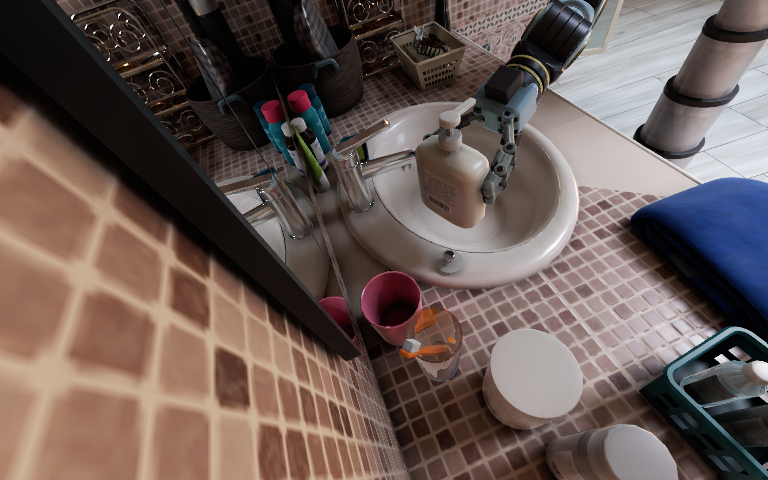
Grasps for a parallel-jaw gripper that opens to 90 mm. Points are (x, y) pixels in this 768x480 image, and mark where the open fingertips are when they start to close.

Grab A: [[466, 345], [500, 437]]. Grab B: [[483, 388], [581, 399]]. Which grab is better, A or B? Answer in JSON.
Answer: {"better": "B", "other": "slips"}

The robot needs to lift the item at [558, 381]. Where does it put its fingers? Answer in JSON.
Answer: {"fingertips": [[491, 346], [572, 414]]}

